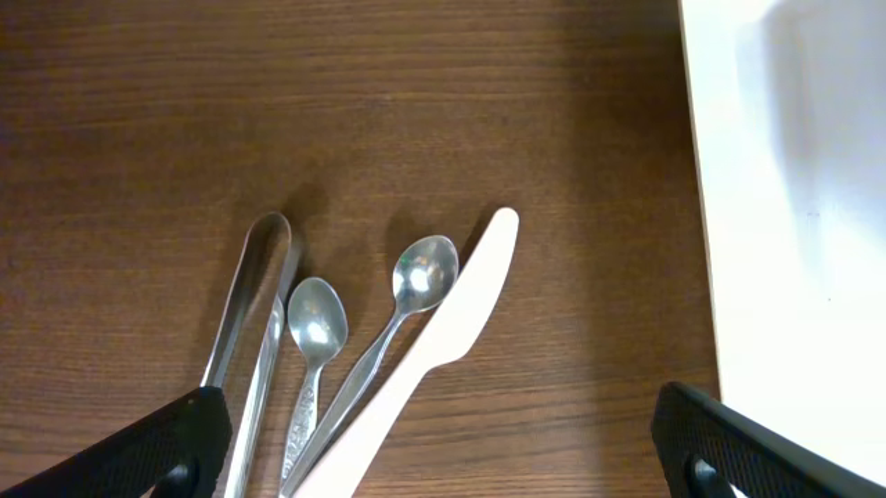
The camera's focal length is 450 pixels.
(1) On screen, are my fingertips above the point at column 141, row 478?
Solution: yes
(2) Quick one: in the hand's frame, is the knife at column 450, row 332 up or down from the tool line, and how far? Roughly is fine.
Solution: 5cm down
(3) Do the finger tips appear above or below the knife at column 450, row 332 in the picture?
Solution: below
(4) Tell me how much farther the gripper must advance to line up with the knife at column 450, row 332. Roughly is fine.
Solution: 10cm
